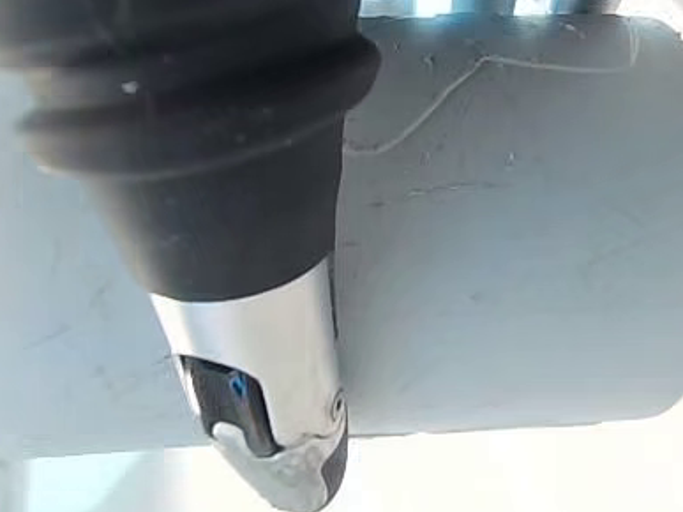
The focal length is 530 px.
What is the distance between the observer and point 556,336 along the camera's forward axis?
89mm

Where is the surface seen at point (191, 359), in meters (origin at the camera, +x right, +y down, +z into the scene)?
(-0.019, 0.013, 0.070)

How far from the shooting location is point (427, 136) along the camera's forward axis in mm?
83

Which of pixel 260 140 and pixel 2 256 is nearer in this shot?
pixel 260 140

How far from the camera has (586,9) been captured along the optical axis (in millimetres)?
108

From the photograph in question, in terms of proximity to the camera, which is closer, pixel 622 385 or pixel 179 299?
pixel 179 299

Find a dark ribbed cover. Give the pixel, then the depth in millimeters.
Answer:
(177, 25), 46 millimeters

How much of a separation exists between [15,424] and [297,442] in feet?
0.176

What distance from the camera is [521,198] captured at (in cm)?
8.3

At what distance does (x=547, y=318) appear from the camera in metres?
0.087

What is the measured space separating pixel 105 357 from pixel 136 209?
0.148ft

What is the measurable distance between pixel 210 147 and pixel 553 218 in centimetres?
5.6

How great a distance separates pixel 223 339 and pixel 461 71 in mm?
56

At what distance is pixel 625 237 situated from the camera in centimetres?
8.6

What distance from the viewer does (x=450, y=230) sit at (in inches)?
3.24

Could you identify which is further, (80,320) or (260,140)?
(80,320)

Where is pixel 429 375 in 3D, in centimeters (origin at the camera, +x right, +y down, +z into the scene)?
(1.5, 2.0, 9.0)

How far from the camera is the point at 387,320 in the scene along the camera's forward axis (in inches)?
3.39
